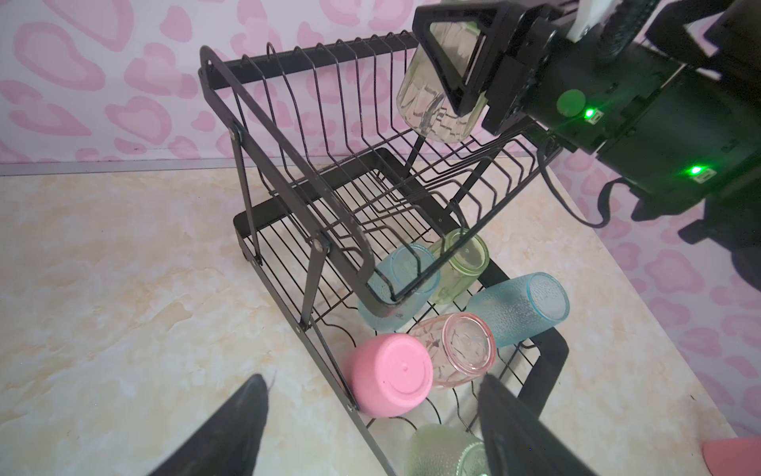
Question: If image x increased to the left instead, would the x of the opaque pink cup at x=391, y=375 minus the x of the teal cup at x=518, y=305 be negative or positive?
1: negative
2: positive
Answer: 2

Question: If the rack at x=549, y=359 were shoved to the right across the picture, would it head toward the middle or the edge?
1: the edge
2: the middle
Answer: 1

